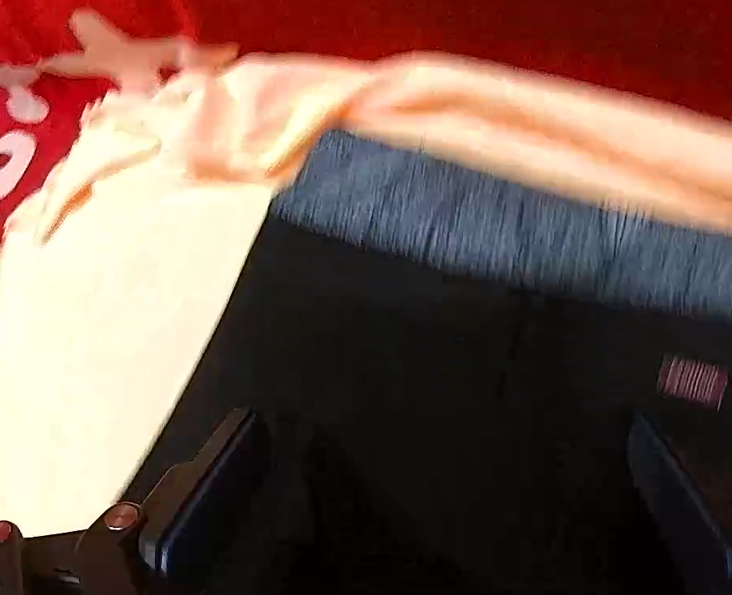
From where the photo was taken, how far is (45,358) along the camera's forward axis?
0.221 metres

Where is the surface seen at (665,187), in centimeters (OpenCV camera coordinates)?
(10.2, -3.8, 14.5)

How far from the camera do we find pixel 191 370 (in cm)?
18.5

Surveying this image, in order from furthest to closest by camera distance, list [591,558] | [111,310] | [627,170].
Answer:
[111,310]
[627,170]
[591,558]

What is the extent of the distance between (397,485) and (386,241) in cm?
7.9

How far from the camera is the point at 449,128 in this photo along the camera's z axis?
0.175 meters

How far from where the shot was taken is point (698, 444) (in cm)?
11.2

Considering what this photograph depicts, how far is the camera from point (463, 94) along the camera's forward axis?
0.547 ft

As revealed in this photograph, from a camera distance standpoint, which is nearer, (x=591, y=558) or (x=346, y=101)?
(x=591, y=558)

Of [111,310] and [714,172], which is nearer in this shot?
[714,172]

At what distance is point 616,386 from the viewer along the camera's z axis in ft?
0.416

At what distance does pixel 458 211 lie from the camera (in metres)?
0.159

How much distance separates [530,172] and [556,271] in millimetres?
41

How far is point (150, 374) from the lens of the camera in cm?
19.2

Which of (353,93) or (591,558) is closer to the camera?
(591,558)

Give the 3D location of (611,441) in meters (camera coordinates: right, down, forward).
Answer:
(0.067, 0.041, 0.121)

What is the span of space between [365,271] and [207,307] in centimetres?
7.0

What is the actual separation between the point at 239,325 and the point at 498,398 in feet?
0.307

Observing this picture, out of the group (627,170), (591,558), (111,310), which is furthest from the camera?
(111,310)

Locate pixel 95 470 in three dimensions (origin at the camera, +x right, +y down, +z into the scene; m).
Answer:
(-0.123, 0.076, 0.187)

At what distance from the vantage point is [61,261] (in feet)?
0.788

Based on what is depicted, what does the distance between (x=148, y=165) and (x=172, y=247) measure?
5.9 cm

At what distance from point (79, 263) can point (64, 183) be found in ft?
0.208
